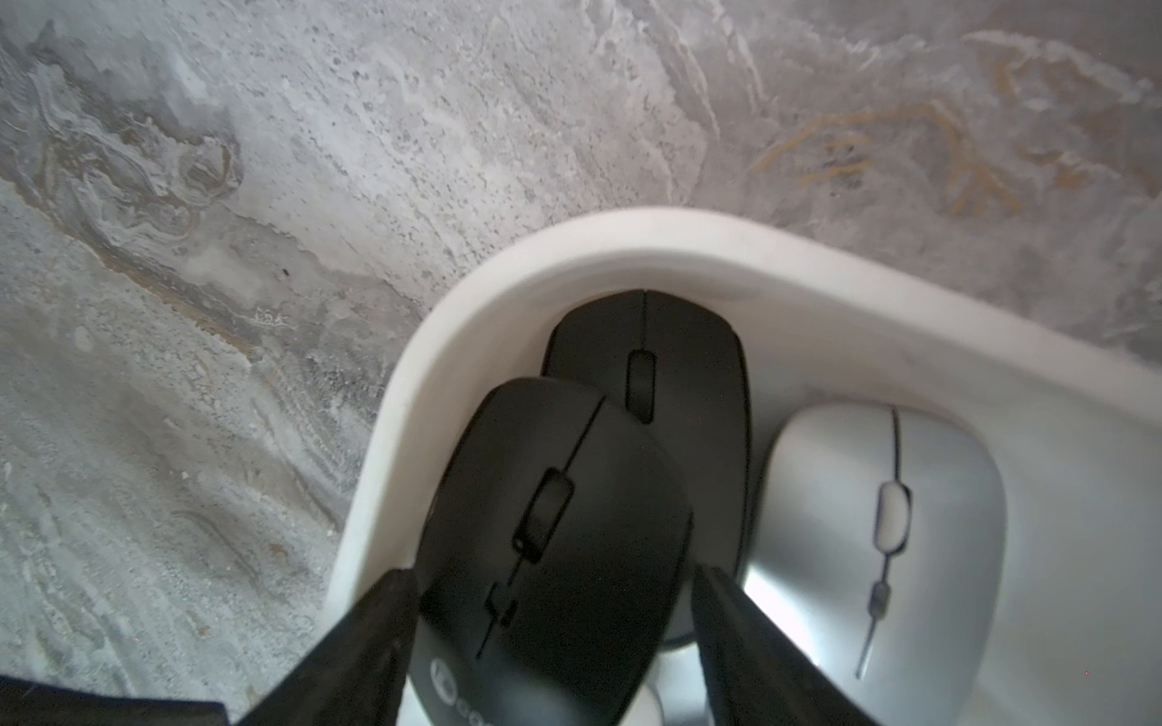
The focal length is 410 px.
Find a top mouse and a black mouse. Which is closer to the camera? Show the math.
Top mouse: at (639, 343), depth ≈ 10.5 cm
Black mouse: at (551, 558), depth ≈ 8.0 cm
Compare the depths: 8.0 < 10.5
Closer to the camera: black mouse
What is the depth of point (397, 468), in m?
0.077
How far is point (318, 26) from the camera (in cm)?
13.4
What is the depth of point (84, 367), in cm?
17.5
